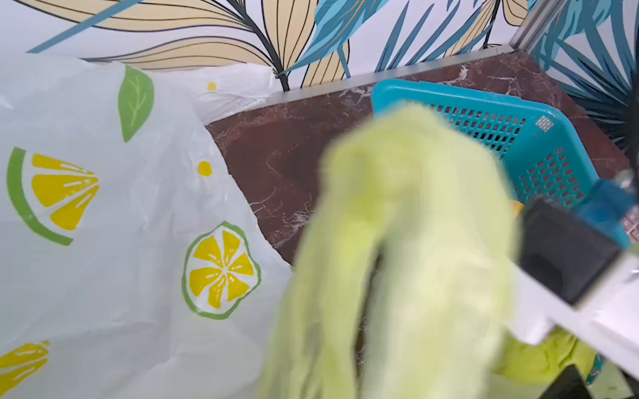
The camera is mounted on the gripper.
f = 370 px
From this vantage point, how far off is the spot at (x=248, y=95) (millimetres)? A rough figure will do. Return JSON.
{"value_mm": 414}
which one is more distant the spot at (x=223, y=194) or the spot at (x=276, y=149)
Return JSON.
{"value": "spot at (x=276, y=149)"}
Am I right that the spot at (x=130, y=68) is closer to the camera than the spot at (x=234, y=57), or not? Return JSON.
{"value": true}
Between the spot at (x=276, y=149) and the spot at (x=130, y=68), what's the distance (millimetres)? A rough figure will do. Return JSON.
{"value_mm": 216}
